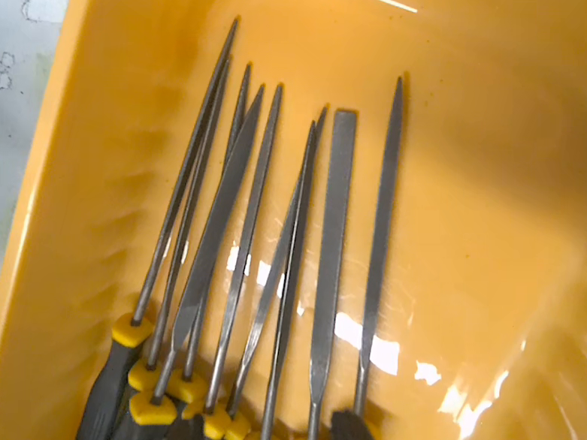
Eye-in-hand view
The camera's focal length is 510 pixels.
**Question:** What is the distance between the camera and the surface at (495, 408) (inches)? Digits only.
**Answer:** 7.3

**Question:** What's farther from the viewpoint: the surface at (448, 246) or the surface at (5, 319)?
**Answer:** surface at (448, 246)

**Question:** Kindly provide the distance between the surface at (399, 224) and the surface at (293, 360). Report lengths in inches. Digits only.
**Answer:** 2.5

**Question:** what is distance of the surface at (419, 80) to the camera
Report lengths in inches. Digits only.
**Answer:** 6.4

**Question:** Along the viewing direction, how far away is the surface at (0, 381) (inches)? Digits only.
**Answer:** 6.2

**Question:** How far into the scene is the surface at (293, 360), counting from the camera (inches)? Digits only.
**Answer:** 7.8

